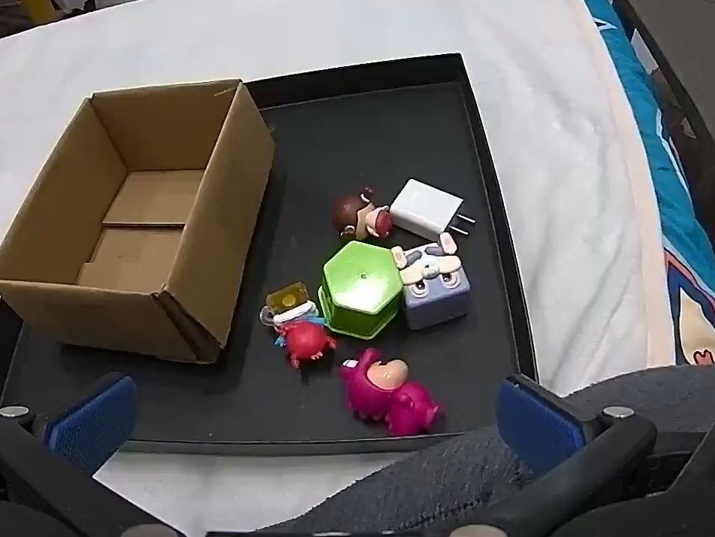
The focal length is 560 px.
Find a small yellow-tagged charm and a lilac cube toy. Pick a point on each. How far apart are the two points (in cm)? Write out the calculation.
Small yellow-tagged charm: at (288, 302), depth: about 38.2 cm
Lilac cube toy: at (432, 289), depth: about 35.1 cm
Difference across the image: about 9.4 cm
Depth difference = 38.2 - 35.1 = 3.1 cm
Straight-line distance = sqrt(difference across the image^2 + depth difference^2) = sqrt(9.4^2 + 3.1^2) = 9.9 cm
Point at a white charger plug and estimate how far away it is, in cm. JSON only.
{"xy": [425, 206], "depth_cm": 41.0}
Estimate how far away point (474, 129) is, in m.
0.465
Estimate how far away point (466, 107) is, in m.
0.488
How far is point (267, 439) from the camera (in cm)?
35.0
